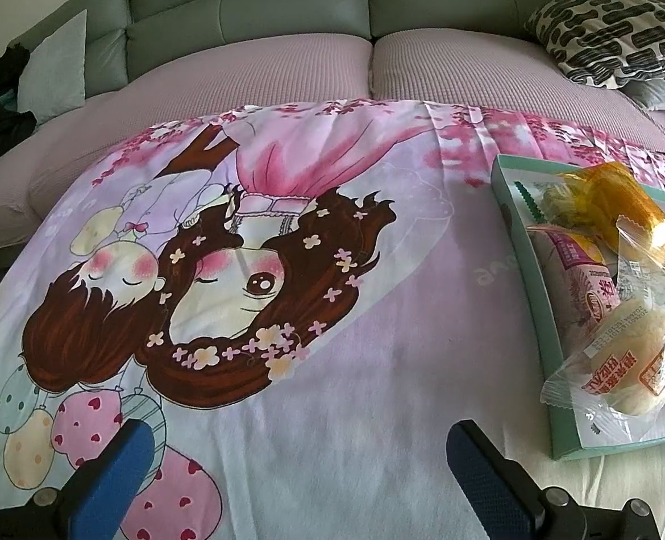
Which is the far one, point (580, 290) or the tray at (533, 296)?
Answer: Comparing how far point (580, 290) and the tray at (533, 296) are from the camera, the farther is the tray at (533, 296).
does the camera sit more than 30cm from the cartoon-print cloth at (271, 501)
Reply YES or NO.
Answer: NO
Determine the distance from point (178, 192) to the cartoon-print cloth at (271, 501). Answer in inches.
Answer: Taking depth into account, point (178, 192) and the cartoon-print cloth at (271, 501) are 10.7in apart.
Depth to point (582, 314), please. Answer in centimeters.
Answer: From the viewpoint of this photo, point (582, 314) is 15.4cm away.
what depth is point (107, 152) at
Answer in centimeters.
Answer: Point (107, 152) lies at roughly 43.6cm from the camera.
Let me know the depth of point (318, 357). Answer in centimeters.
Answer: The distance between the lens and point (318, 357) is 19.3cm.
